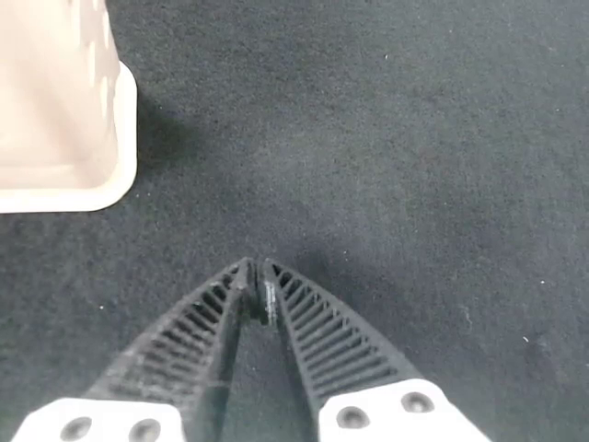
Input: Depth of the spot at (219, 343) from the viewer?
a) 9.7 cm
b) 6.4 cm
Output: a) 9.7 cm
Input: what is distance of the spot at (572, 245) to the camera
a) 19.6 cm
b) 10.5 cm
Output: a) 19.6 cm
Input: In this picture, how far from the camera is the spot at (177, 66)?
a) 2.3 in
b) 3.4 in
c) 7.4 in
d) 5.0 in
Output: c) 7.4 in
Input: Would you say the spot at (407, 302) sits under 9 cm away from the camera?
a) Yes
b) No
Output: b) No
